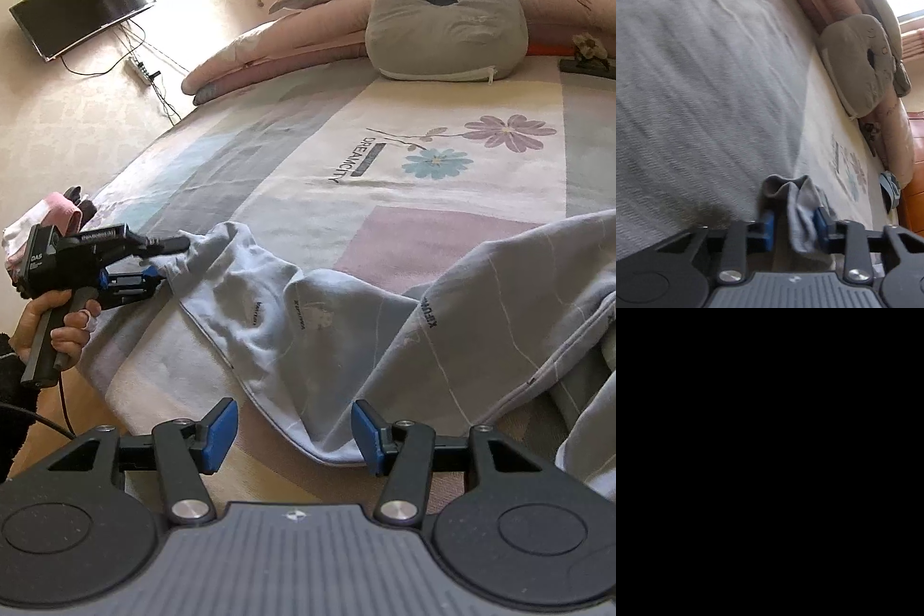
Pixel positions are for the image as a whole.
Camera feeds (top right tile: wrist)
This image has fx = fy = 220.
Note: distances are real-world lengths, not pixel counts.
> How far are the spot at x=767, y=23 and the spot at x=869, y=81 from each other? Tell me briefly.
My estimate is 41.4 centimeters.
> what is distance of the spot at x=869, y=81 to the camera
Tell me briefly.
Maybe 56.2 centimeters.
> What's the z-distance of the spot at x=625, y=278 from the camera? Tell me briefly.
5.1 centimeters, roughly.
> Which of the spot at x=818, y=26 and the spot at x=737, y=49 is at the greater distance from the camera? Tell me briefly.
The spot at x=818, y=26 is the farther one.
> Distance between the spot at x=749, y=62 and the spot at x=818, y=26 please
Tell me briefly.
About 61.8 centimeters.
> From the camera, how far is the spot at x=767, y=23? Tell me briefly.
Approximately 26.8 centimeters.
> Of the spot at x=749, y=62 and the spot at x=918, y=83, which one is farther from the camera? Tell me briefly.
The farther one is the spot at x=918, y=83.
